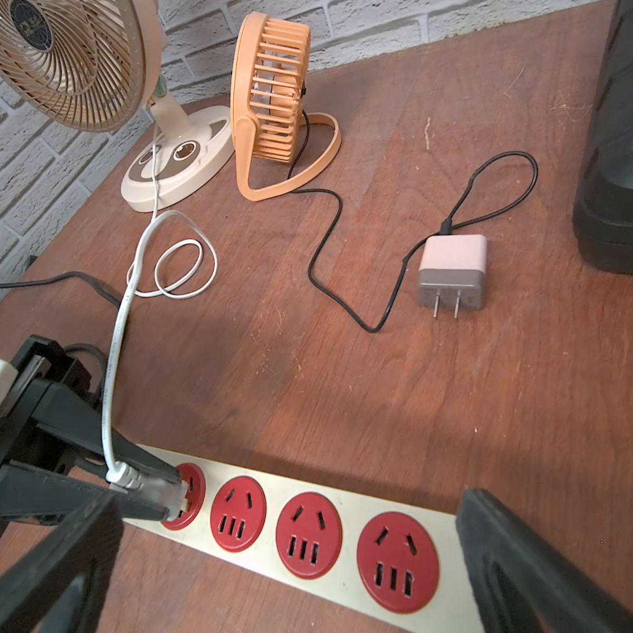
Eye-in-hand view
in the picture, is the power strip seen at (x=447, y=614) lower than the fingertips yes
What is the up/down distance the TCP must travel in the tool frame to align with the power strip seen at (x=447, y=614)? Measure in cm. 8.1 cm down
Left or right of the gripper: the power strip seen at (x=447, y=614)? right
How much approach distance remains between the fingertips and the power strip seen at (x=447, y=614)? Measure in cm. 1.6 cm
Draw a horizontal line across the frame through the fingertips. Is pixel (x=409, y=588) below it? yes
